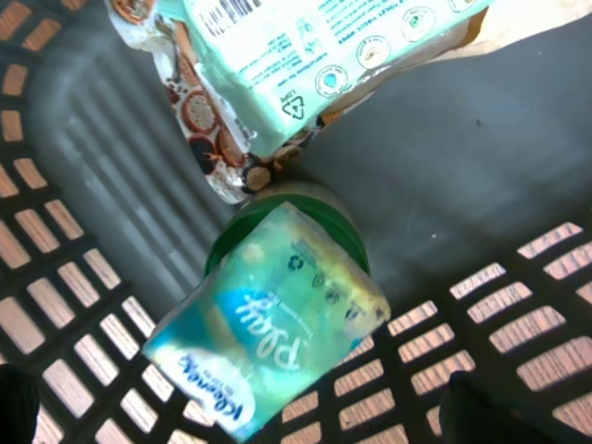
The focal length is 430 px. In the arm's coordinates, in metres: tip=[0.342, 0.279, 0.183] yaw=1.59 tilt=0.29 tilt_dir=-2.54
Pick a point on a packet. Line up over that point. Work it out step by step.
Packet: at (281, 311)
Spot straight below the gripper: (255, 310)
Offset right in the picture ≈ 0.009 m
Offset up in the picture ≈ 0.000 m
Picture right, in the arm's axes = (cos(yaw), sin(yaw)) = (cos(1.59), sin(1.59)) = (-0.019, 1.000)
Picture up, in the arm's axes = (-sin(yaw), cos(yaw)) = (-1.000, -0.019)
Move = offset right × picture right + offset up × picture up = 0.009 × (-0.019, 1.000) + 0.000 × (-1.000, -0.019) = (0.000, 0.009) m
Target = tip + move = (0.342, 0.279) + (0.000, 0.009) = (0.342, 0.288) m
Distance to move = √(0.000² + 0.009²) = 0.009 m
Lined up already (within 0.02 m)? 0.009 < 0.02, so yes
